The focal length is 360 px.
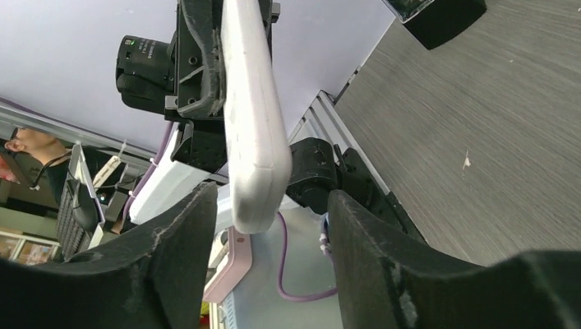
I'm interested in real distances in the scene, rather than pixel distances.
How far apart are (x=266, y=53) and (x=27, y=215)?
13.451ft

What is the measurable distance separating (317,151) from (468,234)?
197 mm

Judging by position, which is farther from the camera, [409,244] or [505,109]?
[505,109]

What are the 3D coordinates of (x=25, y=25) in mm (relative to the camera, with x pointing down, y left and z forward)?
(-240, 457, 583)

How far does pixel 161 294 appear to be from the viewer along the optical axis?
75 mm

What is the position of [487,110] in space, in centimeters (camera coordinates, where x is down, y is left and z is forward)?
(-6.3, -23.1, 42.1)

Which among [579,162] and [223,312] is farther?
[223,312]

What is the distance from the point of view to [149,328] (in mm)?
70

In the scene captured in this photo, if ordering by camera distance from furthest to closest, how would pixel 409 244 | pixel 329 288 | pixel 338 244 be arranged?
pixel 329 288, pixel 338 244, pixel 409 244

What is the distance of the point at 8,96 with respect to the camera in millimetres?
646

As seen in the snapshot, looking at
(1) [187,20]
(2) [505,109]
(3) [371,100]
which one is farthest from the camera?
(3) [371,100]

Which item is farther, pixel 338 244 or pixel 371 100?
pixel 371 100

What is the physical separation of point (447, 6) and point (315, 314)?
48.0 cm

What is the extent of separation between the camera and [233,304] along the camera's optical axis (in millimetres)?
804

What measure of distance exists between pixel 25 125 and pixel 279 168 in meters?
0.743

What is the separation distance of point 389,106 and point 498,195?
240 mm

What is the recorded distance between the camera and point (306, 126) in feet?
2.560

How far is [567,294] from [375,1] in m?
0.743

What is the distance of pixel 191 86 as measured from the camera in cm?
24.1

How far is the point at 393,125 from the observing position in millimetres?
552

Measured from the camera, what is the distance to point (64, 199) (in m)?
0.773

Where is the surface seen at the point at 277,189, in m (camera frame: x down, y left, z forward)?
(0.009, 0.005, 0.128)

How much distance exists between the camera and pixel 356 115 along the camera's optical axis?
64.6cm
